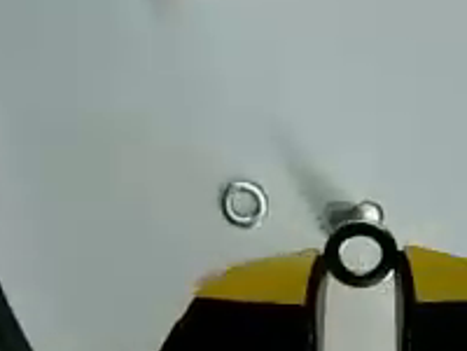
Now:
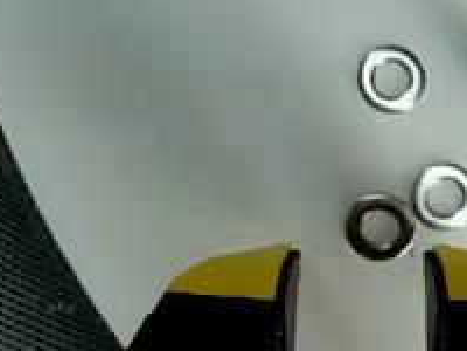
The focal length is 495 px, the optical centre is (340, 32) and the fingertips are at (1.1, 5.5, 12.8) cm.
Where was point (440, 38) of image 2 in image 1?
[289, 177]
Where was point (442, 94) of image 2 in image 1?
[284, 217]
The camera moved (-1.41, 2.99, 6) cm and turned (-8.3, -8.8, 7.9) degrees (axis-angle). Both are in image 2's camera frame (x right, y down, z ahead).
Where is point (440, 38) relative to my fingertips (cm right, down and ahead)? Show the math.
Match in image 1: (289, 177)
Lens distortion: too large to triangulate
Depth by eye ≈ 14.6 cm
Right of the camera = (x − centre x) × depth ÷ focal length = (440 − 340) × 14.6 ÷ 495 = 2.9 cm
Down from the camera = (y − centre y) × depth ÷ focal length = (38 − 32) × 14.6 ÷ 495 = 0.2 cm
From the fingertips = (right, down, depth) − fingertips = (2.9, 0.2, 14.6) − (1.1, 5.5, 12.8) = (1.8, -5.3, 1.8) cm
Between the fingers? no
